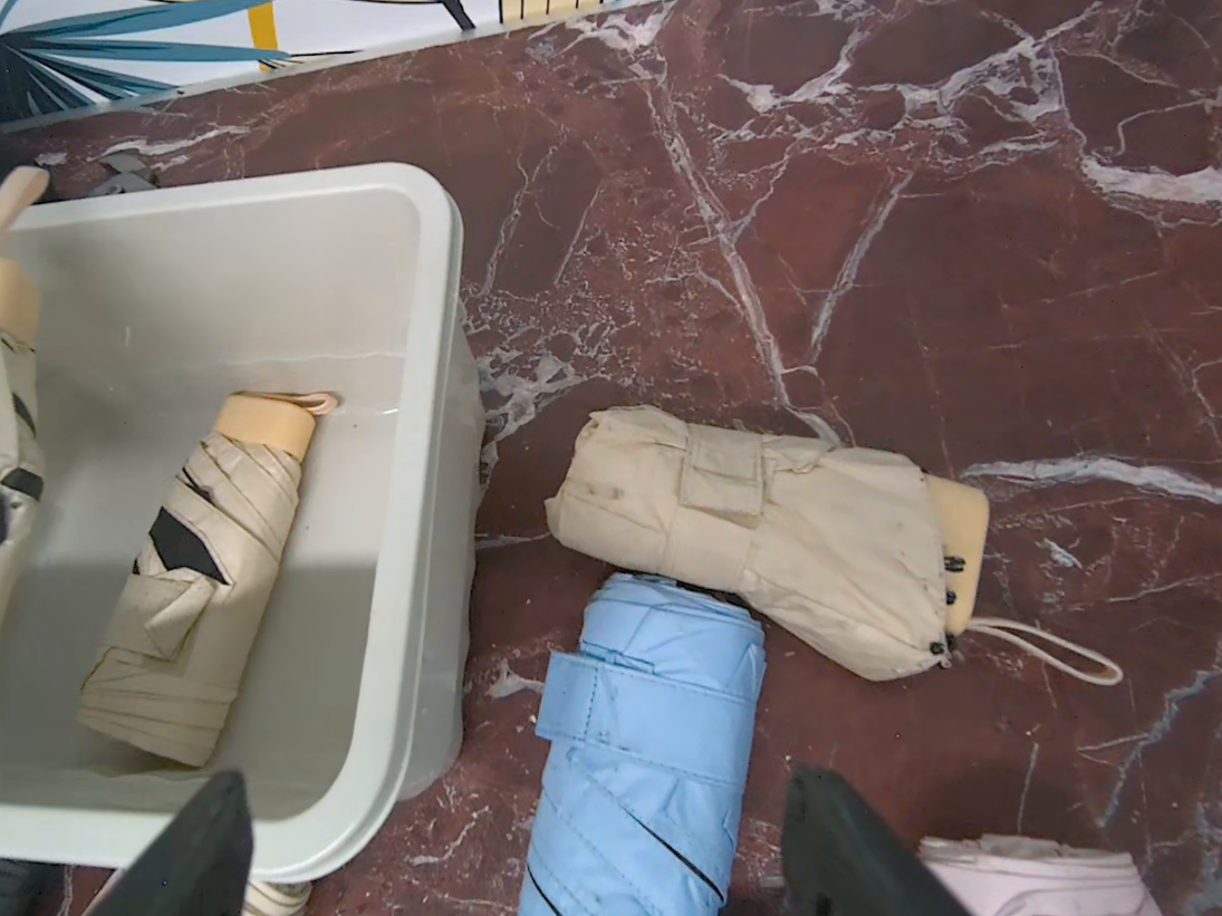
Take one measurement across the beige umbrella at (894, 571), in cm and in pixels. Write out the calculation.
Physical span ≈ 21.9 cm
Edges: (581, 433), (1121, 671)
Span in pixels = √((1121 - 581)² + (671 - 433)²) = 590 px
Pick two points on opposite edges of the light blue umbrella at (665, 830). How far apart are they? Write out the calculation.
Physical span ≈ 7.2 cm
Edges: (537, 811), (737, 842)
Span in pixels = √((737 - 537)² + (842 - 811)²) = 202 px
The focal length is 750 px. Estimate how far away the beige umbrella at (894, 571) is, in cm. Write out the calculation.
Depth = focal length · physical span / span in pixels = 750 · 21.9 / 590 = 27.8 cm
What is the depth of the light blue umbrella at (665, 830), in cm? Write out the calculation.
Depth = focal length · physical span / span in pixels = 750 · 7.2 / 202 = 26.7 cm
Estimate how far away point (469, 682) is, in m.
0.34
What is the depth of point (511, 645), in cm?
34.1
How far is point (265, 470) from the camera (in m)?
0.37
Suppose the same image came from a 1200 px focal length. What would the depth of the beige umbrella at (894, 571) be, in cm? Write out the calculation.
Depth = focal length · physical span / span in pixels = 1200 · 21.9 / 590 = 44.5 cm
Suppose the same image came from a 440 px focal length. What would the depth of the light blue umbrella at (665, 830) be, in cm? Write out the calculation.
Depth = focal length · physical span / span in pixels = 440 · 7.2 / 202 = 15.7 cm
